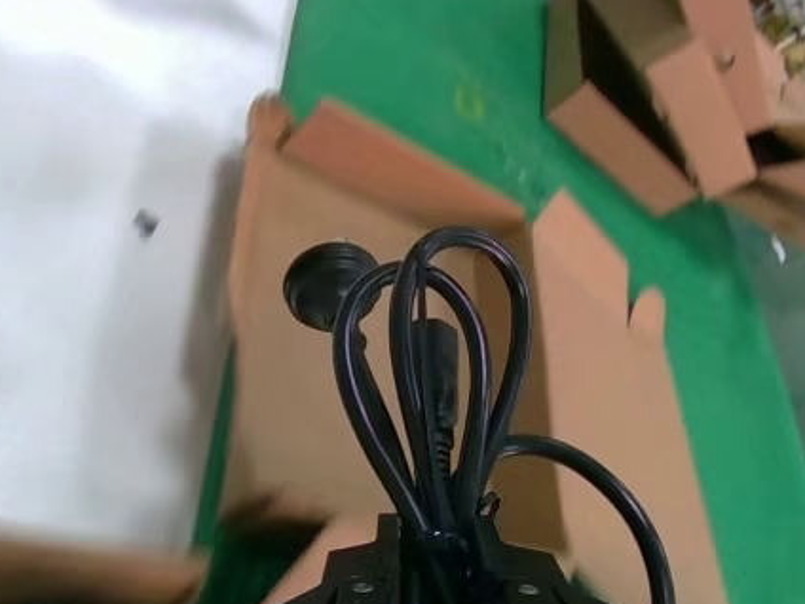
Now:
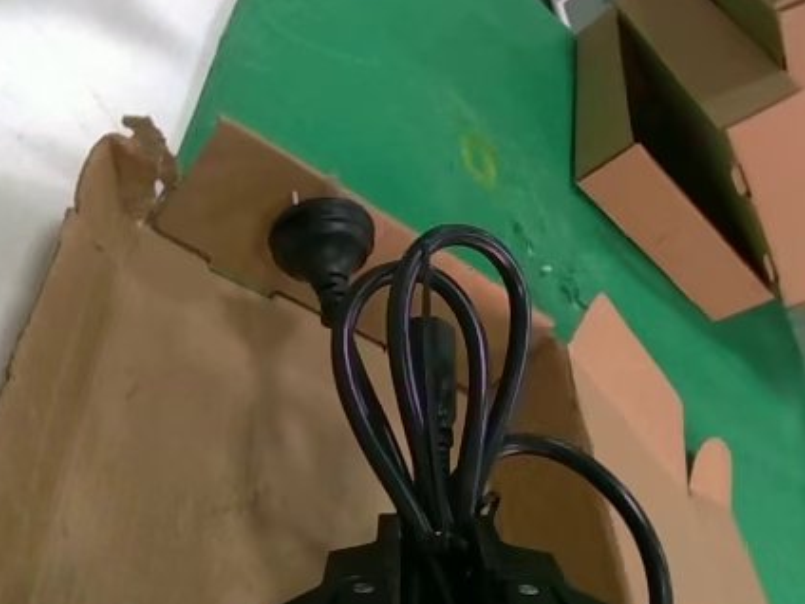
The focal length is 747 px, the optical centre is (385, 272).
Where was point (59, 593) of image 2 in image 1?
[258, 325]
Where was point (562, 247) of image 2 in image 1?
[533, 162]
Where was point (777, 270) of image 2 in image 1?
[695, 172]
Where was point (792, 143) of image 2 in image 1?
[693, 76]
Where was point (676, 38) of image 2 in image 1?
[615, 2]
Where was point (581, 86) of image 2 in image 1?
[550, 41]
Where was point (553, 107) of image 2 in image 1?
[527, 59]
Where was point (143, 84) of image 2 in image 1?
[252, 63]
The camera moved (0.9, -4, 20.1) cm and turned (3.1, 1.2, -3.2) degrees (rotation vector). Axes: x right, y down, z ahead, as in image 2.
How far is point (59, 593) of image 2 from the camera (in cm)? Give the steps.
In image 1: (258, 325)
Lens distortion: small
Corrected for the turn = (258, 325) rotated by (-3.1, -1.2, 3.2) degrees = (237, 358)
Parallax in y = 358 - 593 = -235 px
Pixels from centre = 358 - 272 = 86 px
Depth = (focal length * move down - pixels from centre * move ahead) / parallax = (747 * (-4) - 86 * 20.1) / (-235) = (-2988 - 1728.6) / (-235) = -4716.6 / (-235) = 20.1 cm
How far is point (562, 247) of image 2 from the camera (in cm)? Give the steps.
In image 1: (533, 162)
Lens distortion: small
Corrected for the turn = (533, 162) rotated by (-3.1, -1.2, 3.2) degrees = (521, 211)
Parallax in x = 521 - 562 = -41 px
Pixels from centre = 521 - 385 = 136 px
Depth = (focal length * move right - pixels from centre * move ahead) / parallax = (747 * 0.9 - 136 * 20.1) / (-41) = (672.3 - 2733.6) / (-41) = -2061.3 / (-41) = 50.3 cm
